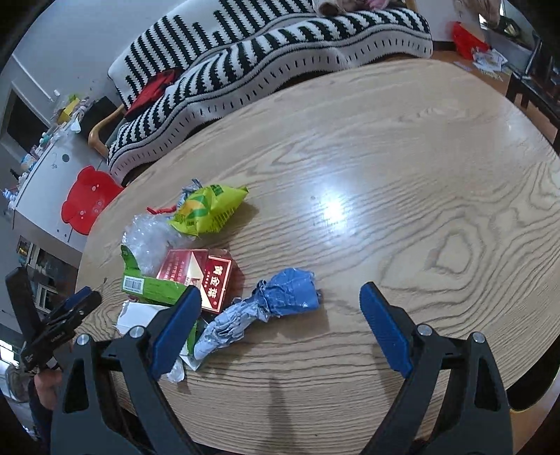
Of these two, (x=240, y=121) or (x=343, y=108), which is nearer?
(x=343, y=108)

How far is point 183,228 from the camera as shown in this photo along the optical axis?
0.217 m

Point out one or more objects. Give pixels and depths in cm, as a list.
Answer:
- crumpled blue wrapper (277, 301): 15.4 cm
- table (420, 174): 18.6 cm

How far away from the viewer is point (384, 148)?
0.713 ft

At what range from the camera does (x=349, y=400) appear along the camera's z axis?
0.412ft

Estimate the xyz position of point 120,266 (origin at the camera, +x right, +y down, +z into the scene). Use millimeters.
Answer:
(-320, 75, 333)

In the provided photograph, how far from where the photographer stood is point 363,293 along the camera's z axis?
109 mm

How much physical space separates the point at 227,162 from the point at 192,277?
0.629ft

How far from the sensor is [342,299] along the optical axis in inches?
6.64

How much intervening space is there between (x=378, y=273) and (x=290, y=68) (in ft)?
2.455

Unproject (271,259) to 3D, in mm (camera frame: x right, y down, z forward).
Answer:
(-9, 30, 213)

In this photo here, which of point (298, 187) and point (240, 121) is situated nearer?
point (298, 187)

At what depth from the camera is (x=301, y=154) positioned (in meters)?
0.261

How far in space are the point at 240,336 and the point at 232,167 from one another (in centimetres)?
23.4

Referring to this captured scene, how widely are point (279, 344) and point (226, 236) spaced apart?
0.138 m

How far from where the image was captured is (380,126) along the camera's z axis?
23.3 cm

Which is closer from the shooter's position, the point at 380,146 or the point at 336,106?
the point at 380,146

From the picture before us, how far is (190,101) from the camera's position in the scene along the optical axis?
65.5 centimetres
